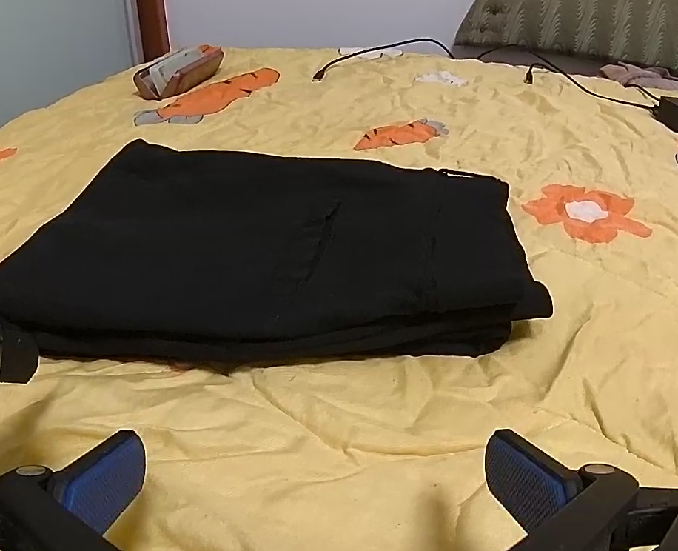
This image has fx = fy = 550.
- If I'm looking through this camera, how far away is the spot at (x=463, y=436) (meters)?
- 0.191 m.
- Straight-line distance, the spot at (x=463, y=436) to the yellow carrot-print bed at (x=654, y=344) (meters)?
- 0.120 m.
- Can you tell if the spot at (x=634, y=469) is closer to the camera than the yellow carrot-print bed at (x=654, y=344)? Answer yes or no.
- Yes.
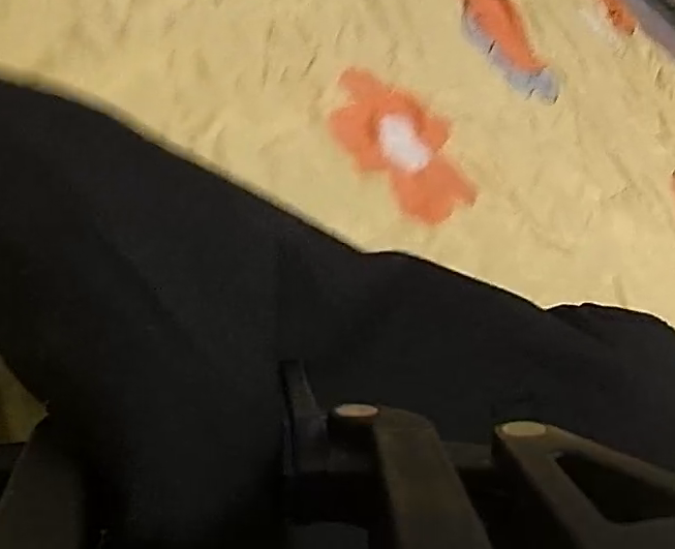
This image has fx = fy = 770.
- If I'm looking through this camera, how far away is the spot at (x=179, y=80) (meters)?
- 0.293 m.
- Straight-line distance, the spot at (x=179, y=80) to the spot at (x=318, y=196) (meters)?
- 0.074 m.
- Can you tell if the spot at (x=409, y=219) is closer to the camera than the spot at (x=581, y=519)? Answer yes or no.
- No.
